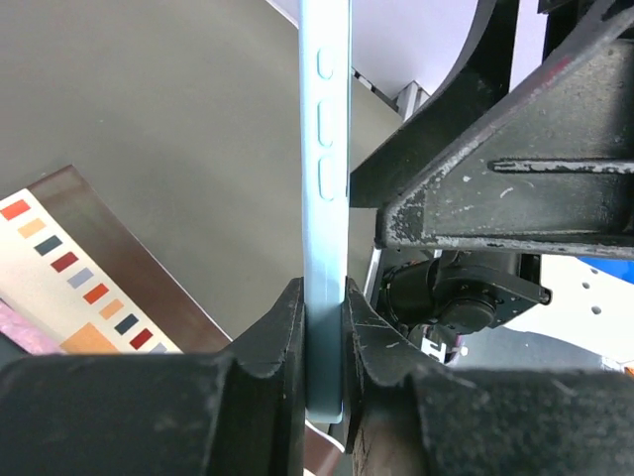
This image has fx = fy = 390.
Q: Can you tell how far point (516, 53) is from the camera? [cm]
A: Its depth is about 48.6 cm.
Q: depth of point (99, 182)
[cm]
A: It's roughly 27.5 cm from the lens.
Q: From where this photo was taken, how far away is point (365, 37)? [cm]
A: Roughly 50.6 cm from the viewpoint.
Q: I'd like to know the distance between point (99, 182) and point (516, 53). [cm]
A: It comes to 49.8 cm.
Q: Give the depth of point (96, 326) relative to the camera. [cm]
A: 25.0 cm from the camera.
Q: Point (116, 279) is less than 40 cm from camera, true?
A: Yes
